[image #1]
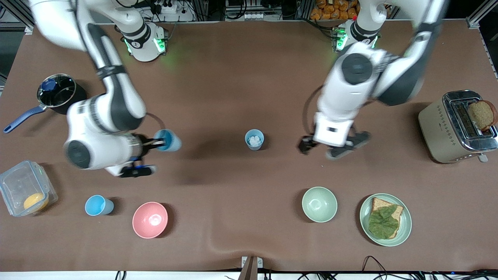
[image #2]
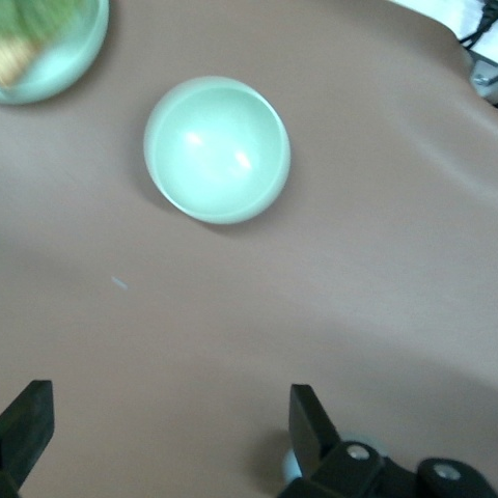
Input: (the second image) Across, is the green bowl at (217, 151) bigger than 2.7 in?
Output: yes
